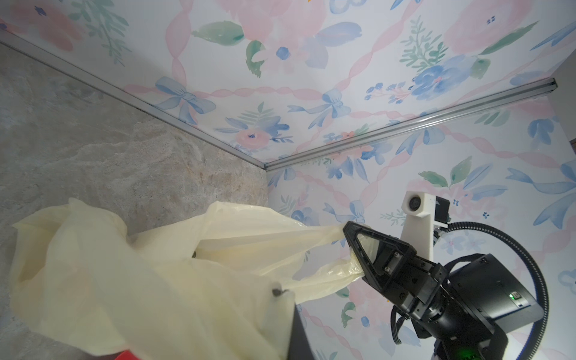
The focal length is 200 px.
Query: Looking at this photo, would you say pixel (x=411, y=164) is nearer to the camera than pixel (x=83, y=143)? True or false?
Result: false
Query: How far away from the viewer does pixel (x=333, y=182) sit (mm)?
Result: 837 millimetres from the camera.
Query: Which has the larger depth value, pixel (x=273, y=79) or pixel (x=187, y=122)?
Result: Pixel (x=187, y=122), I'd say.
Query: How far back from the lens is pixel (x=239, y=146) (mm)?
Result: Its depth is about 779 millimetres.
